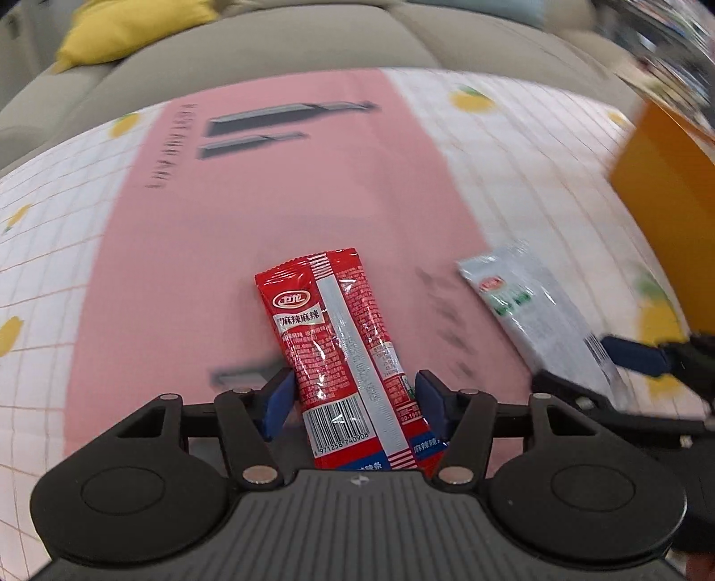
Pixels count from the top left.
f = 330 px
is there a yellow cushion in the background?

yes, at the top left

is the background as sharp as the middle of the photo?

no, the background is blurry

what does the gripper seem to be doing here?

it looks like it's picking up or handling a small shiny packet on a table.

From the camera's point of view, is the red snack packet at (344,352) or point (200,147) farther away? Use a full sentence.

Of the pair point (200,147) and the red snack packet at (344,352), the one farther out is point (200,147).

